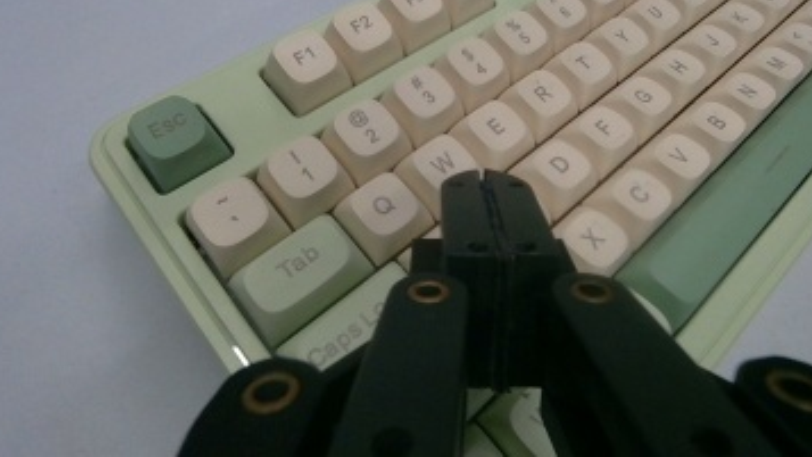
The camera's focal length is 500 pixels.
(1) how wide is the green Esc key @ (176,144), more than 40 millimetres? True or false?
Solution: False
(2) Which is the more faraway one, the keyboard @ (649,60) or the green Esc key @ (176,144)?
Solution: The keyboard
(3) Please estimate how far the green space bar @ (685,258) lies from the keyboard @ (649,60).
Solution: 7.0 centimetres
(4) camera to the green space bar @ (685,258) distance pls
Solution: 11.9 centimetres
